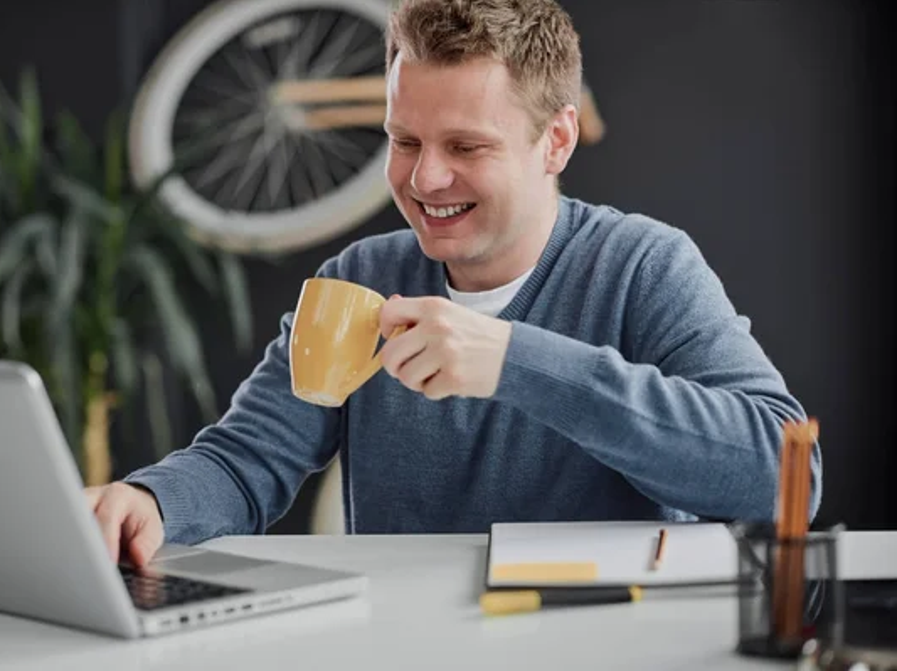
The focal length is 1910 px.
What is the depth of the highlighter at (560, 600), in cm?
117.5
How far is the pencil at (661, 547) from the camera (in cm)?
128.2
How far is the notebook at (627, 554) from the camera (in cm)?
127.3
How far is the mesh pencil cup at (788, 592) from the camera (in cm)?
105.2
